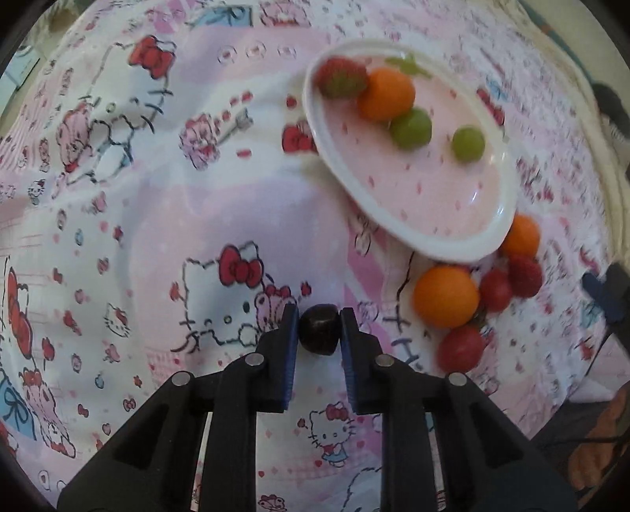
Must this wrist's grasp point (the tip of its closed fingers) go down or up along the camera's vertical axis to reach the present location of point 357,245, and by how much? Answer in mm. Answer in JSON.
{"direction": "up", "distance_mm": 39}

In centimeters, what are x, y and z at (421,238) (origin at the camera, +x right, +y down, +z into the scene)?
(6.1, -0.8, 13.1)

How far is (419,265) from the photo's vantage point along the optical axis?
15.0cm

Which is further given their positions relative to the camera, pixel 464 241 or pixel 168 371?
pixel 464 241

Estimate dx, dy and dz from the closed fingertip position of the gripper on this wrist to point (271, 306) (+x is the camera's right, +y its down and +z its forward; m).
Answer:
(-0.023, -0.007, -0.010)

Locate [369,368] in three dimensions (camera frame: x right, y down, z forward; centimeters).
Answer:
(1.8, 3.9, 7.4)

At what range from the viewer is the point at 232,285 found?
11.0 cm

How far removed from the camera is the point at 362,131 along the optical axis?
156mm

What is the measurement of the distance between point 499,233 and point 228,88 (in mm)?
225

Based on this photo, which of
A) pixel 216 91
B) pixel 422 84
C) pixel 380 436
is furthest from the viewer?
pixel 422 84

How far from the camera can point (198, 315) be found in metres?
0.104

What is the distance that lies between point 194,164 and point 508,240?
235mm

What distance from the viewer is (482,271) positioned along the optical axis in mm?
163

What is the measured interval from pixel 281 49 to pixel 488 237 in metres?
0.211

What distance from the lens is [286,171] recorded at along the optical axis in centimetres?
12.6

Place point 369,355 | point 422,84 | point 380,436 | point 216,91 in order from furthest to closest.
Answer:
point 422,84
point 216,91
point 380,436
point 369,355

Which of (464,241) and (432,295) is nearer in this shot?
(432,295)

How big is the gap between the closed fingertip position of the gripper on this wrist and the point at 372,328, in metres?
0.035

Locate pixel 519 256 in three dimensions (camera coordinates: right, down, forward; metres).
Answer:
(0.161, 0.003, 0.143)

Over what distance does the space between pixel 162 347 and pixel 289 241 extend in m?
0.089

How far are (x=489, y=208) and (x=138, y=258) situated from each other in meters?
0.250

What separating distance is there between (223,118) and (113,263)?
108 millimetres

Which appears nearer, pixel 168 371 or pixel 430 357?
pixel 168 371

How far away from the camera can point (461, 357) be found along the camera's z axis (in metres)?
0.118

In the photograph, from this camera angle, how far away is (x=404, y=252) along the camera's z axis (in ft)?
0.480

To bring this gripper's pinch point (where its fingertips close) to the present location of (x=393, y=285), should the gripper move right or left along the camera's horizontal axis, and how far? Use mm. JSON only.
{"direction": "right", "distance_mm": 48}

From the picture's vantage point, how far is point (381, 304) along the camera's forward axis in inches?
5.57
